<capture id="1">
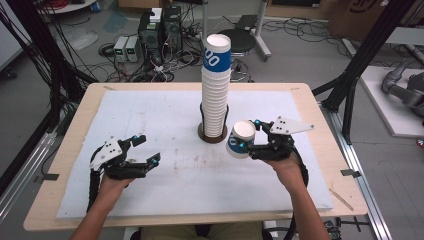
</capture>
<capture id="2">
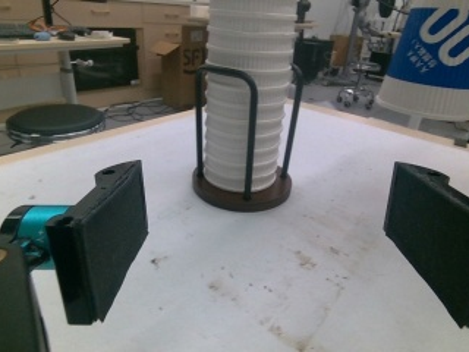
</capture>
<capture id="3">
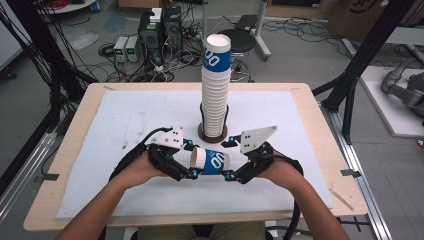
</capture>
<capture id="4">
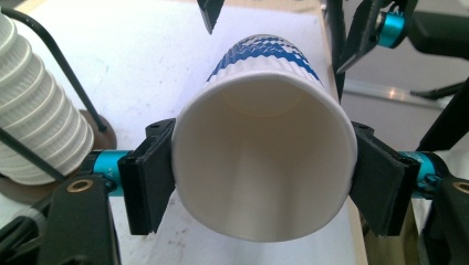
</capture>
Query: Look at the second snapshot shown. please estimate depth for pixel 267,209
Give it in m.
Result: 0.310 metres
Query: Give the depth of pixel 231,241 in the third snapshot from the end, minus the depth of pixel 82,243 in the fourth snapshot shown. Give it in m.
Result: 0.218 metres
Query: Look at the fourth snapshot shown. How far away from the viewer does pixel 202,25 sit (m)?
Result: 0.405 metres
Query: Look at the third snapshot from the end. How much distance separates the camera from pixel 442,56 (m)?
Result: 0.228 metres
